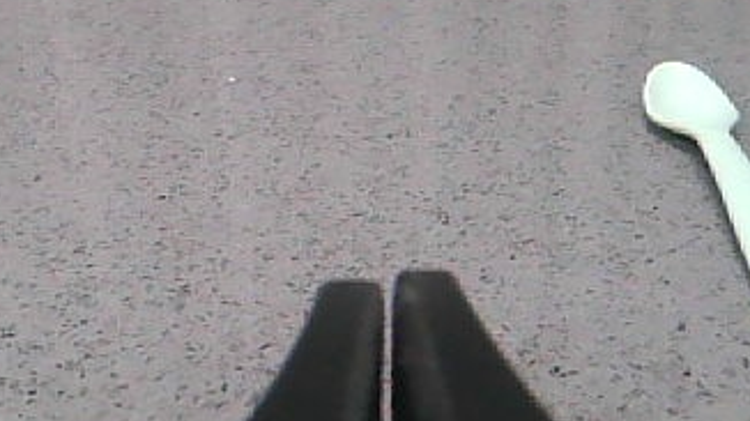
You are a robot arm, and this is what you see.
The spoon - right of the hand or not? Yes.
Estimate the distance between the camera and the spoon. 0.426 meters.
